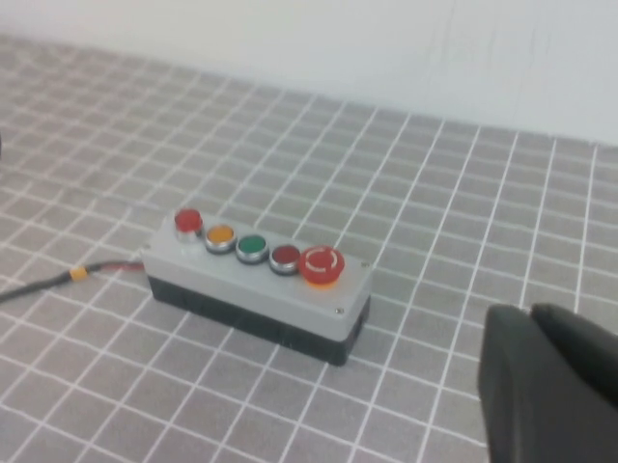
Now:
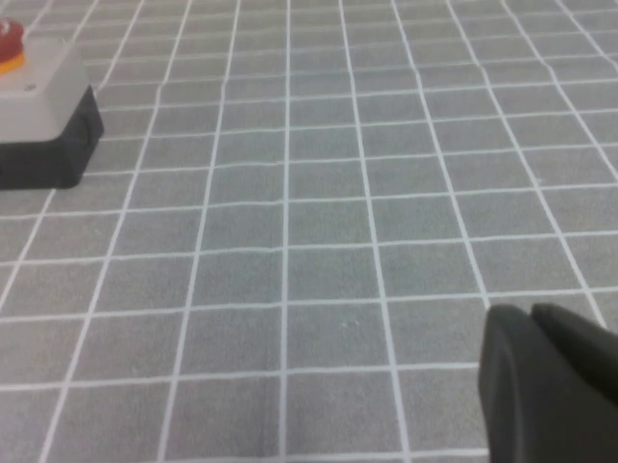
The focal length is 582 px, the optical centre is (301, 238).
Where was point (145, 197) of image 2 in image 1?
[387, 397]
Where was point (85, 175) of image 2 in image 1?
[349, 357]
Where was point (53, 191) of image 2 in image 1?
[326, 365]
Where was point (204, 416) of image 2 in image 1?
out of view
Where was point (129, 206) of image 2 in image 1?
[375, 402]
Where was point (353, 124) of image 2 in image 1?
hidden
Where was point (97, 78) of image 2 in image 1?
[369, 258]
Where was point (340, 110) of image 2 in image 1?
hidden
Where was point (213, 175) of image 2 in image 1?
[441, 395]
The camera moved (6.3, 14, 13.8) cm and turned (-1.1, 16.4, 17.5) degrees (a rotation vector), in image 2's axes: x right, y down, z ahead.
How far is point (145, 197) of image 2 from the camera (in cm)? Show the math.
Same point in image 1: (387, 397)
Lens distortion: small
Without the rotation = (387, 397) rotated by (1.1, -16.4, -17.5) degrees = (263, 376)
Disparity in y = 376 − 197 = 179 px
Pixels from centre = 376 − 238 = 138 px
Depth = (focal length × move down − pixels from centre × move ahead) ÷ disparity = (582 × 14 − 138 × 13.8) ÷ 179 = (8148 − 1904.4) ÷ 179 = 6243.6 ÷ 179 = 34.9 cm
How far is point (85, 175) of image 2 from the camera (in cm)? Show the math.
Same point in image 1: (349, 357)
Lens distortion: small
Without the rotation = (349, 357) rotated by (1.1, -16.4, -17.5) degrees = (216, 352)
Disparity in y = 352 − 175 = 177 px
Pixels from centre = 352 − 238 = 114 px
Depth = (focal length × move down − pixels from centre × move ahead) ÷ disparity = (582 × 14 − 114 × 13.8) ÷ 177 = (8148 − 1573.2) ÷ 177 = 6574.8 ÷ 177 = 37.1 cm
